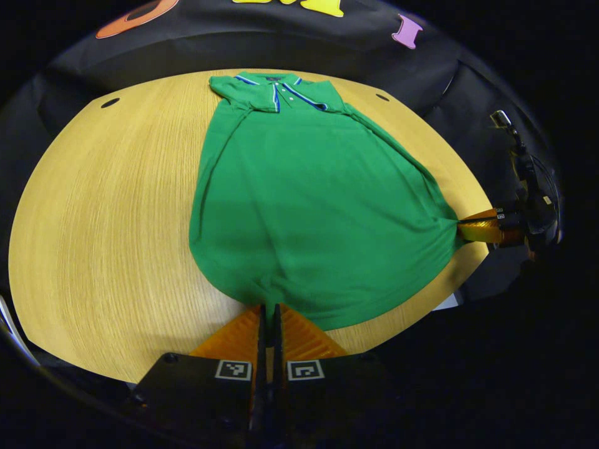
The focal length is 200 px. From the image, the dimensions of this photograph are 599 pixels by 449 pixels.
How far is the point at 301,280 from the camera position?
15.6 centimetres

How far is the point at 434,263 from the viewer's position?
0.20 meters

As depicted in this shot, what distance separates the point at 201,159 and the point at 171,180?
42 millimetres

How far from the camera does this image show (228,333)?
3.72 inches

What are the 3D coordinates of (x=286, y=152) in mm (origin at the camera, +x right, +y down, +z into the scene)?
(-14, -96, 220)

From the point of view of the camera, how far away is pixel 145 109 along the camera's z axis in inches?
8.92

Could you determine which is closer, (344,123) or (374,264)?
(374,264)

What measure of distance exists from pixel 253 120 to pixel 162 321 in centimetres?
28.8

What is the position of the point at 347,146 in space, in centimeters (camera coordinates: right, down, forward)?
(7.0, -12.3, 25.6)

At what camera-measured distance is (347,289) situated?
0.16m

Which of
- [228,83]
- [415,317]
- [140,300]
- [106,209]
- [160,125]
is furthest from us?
[228,83]

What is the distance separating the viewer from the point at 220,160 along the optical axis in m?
0.19

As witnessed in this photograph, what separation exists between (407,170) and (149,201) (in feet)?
1.13

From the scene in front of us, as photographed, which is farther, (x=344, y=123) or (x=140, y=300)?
(x=344, y=123)

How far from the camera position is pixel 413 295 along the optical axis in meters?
0.18

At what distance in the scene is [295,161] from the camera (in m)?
0.22

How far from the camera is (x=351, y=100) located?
1.275 feet

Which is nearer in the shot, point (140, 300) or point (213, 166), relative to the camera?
point (140, 300)

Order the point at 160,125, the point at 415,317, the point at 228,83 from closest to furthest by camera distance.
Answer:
the point at 415,317 < the point at 160,125 < the point at 228,83

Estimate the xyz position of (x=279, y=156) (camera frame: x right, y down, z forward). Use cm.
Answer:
(-2.1, -8.8, 21.5)

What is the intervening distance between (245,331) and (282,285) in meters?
0.06

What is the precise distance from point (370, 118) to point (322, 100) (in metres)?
0.11

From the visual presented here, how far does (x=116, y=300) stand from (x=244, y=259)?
0.13 m
